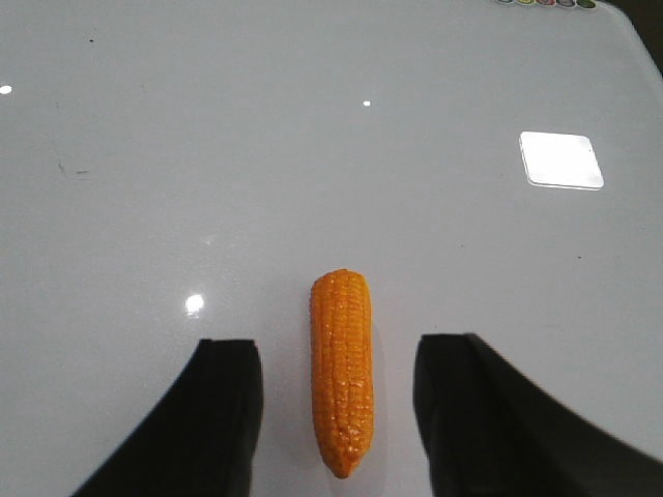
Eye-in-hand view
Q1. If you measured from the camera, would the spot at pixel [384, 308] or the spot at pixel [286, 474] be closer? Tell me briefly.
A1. Going with the spot at pixel [286, 474].

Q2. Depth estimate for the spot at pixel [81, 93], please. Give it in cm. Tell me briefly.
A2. The camera is 54.3 cm from the spot at pixel [81, 93].

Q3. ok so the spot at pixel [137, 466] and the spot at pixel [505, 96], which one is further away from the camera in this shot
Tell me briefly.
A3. It would be the spot at pixel [505, 96].

